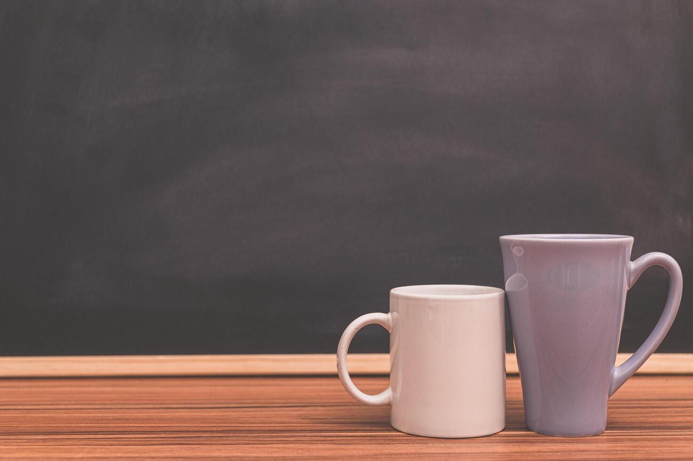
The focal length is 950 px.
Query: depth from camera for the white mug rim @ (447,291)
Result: 67.5 cm
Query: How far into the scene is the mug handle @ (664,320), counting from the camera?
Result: 62.7 cm
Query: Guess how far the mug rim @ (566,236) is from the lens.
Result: 67.0 cm
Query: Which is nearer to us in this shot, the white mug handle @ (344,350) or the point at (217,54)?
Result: The white mug handle @ (344,350)
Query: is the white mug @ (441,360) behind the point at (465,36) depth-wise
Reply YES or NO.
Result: NO
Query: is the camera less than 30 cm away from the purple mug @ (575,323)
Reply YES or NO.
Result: NO
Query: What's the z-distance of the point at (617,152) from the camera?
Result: 80.4 cm
